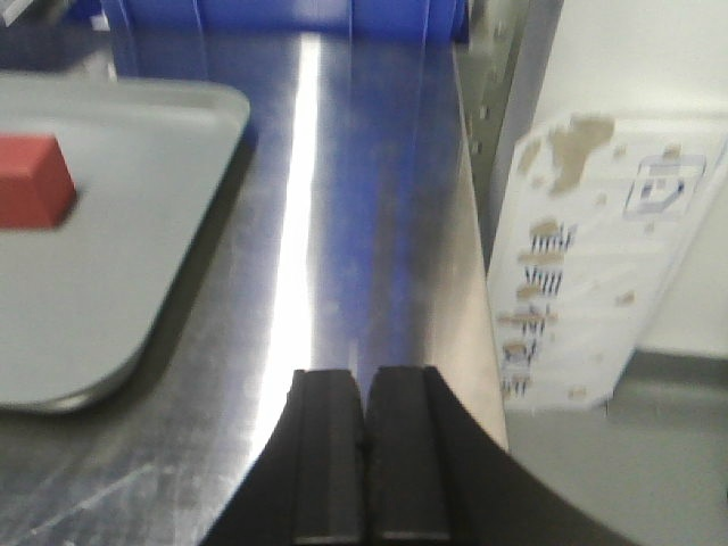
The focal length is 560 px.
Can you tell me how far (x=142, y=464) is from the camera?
0.204 metres

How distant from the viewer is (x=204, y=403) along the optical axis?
0.224 m

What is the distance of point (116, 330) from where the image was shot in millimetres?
241

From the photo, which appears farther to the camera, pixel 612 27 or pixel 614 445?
pixel 614 445

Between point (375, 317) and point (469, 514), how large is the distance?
0.190 m

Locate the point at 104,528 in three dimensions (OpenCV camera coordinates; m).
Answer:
(-0.085, 0.090, 0.188)

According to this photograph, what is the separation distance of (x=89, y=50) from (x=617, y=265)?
2.663 ft

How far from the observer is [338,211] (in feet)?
1.042

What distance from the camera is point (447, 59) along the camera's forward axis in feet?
1.577

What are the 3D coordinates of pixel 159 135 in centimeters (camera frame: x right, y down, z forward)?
(-12.8, -7.5, 35.9)

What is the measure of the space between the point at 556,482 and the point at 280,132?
0.964 m

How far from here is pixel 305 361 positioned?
241 mm

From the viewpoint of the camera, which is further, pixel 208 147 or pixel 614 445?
pixel 614 445

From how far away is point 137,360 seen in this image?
0.222 meters

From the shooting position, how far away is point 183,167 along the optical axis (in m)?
0.333

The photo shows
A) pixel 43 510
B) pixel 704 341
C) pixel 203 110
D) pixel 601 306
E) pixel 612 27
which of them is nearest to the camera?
pixel 43 510

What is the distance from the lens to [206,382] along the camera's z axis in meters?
0.230

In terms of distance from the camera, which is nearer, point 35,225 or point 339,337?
point 339,337

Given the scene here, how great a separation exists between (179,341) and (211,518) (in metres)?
0.079

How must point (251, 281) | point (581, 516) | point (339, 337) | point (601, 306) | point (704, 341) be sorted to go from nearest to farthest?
1. point (581, 516)
2. point (339, 337)
3. point (251, 281)
4. point (601, 306)
5. point (704, 341)

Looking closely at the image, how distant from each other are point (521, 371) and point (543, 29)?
64.3 cm

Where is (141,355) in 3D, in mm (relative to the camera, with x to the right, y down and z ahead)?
(-93, 43, 239)

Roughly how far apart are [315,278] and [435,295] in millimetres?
59
